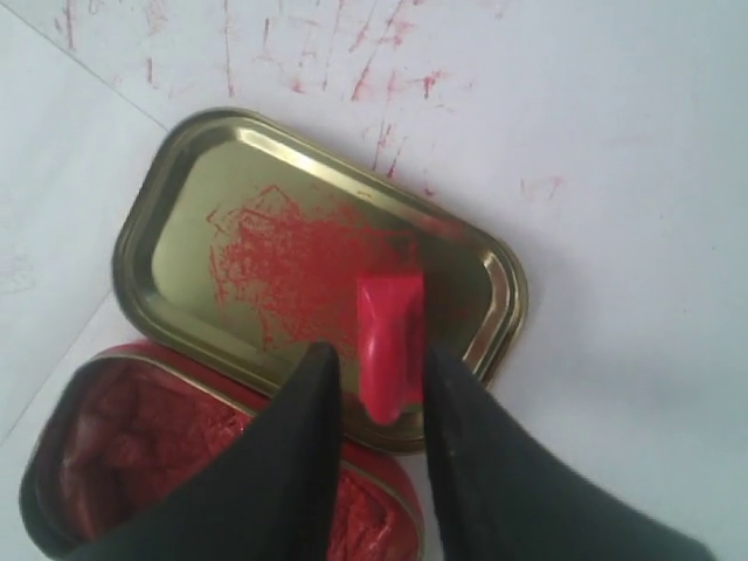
Need the left-right offset of the tin lid located at x=250, y=234 wrt the fingertips.
A) right: 0.043 meters
B) left: 0.043 meters
B
How far must the end effector move forward until its tips are level with the tin lid located at x=250, y=234?
A) 0.187 meters
B) 0.092 meters
C) 0.382 meters
B
